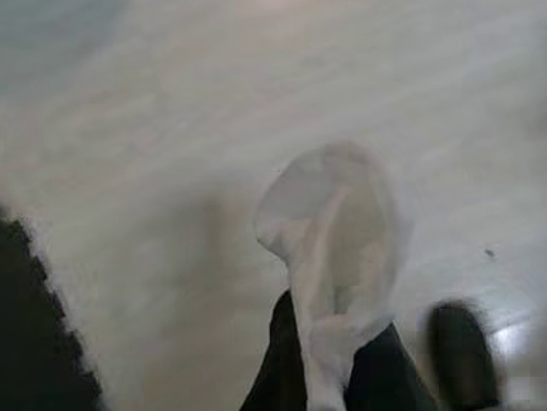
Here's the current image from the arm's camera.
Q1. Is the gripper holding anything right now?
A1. Yes, it is holding a limp, whitish piece of fabric that looks like a sock.

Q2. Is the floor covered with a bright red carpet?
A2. No, it's a pale, smooth floor.

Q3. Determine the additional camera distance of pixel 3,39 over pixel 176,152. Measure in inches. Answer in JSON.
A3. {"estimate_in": 5.6}

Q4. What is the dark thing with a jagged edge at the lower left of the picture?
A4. Possibly a black interlocking floor mat

